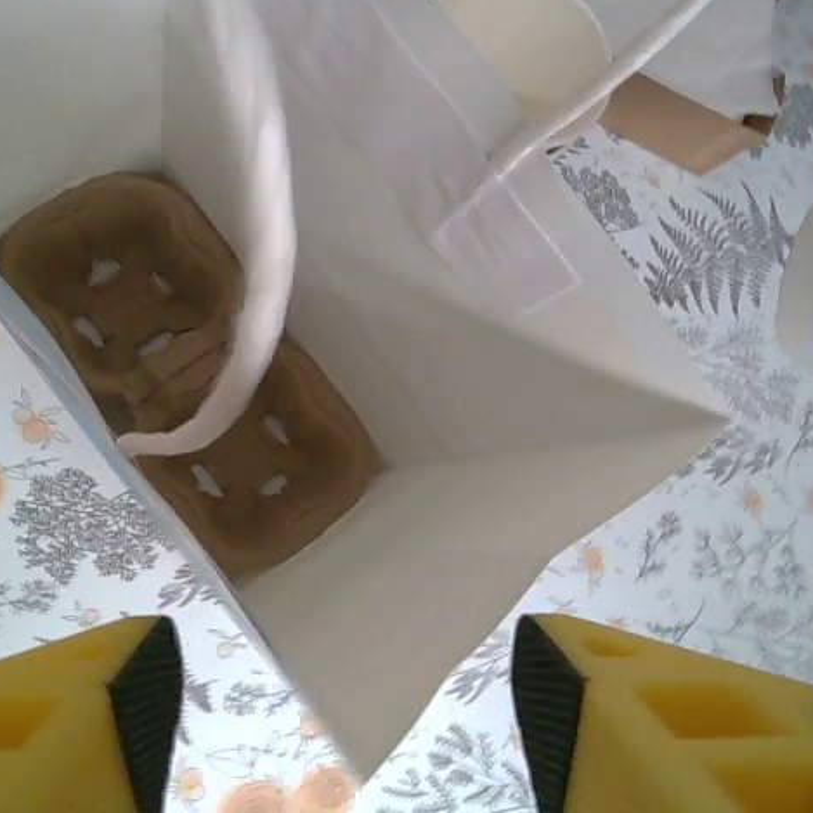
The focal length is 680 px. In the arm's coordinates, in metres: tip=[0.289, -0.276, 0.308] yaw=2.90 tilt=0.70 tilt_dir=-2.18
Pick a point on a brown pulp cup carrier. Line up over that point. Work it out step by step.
Brown pulp cup carrier: pixel (181, 371)
Where the gripper would land: (191, 559)
Error right in the image ≈ -0.011 m
Error up in the image ≈ 0.093 m
Image right, in the arm's axes = (cos(yaw), sin(yaw)) = (cos(2.90), sin(2.90)) = (-0.971, 0.239)
Image up, in the arm's axes = (-sin(yaw), cos(yaw)) = (-0.239, -0.971)
Move = error right * image right + error up * image up = -0.011 * (-0.971, 0.239) + 0.093 * (-0.239, -0.971) = (-0.012, -0.093) m
Target = tip + move = (0.289, -0.276) + (-0.012, -0.093) = (0.277, -0.369) m
Length of the move = sqrt((-0.012)^2 + (-0.093)^2) = 0.094 m
Lined up before moving (within 0.02 m)? 0.094 >= 0.02, so no
